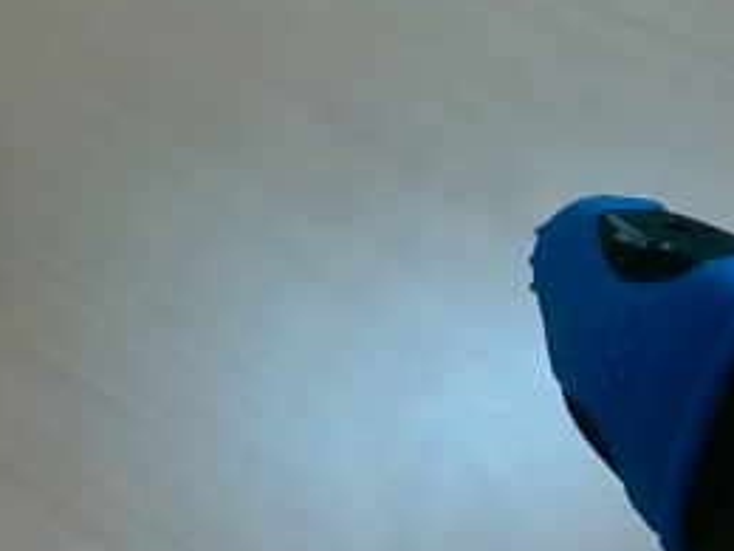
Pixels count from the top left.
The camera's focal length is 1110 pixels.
- camera-to-point at <26, 354> distance: 28.9 cm
- camera-to-point at <224, 221> distance: 32.0 cm
- camera-to-point at <269, 247> distance: 32.1 cm
- camera-to-point at <630, 221> distance: 10.4 cm
- camera-to-point at <117, 433> distance: 28.9 cm
- camera-to-point at <4, 351> distance: 28.8 cm
- the point at <303, 238> z-depth: 32.6 cm
- distance from the point at <303, 238> to the point at <269, 247>: 1.1 cm
